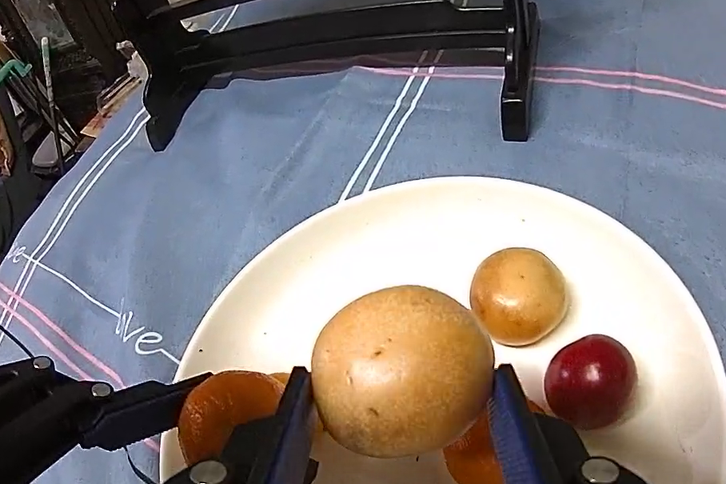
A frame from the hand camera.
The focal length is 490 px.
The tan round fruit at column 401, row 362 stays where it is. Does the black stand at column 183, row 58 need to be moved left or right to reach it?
right
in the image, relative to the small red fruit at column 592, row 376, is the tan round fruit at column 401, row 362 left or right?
left
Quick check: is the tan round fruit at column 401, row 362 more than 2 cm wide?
yes
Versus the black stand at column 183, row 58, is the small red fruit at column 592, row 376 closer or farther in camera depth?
closer
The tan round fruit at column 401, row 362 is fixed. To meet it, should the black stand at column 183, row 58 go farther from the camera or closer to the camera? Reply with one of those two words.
closer
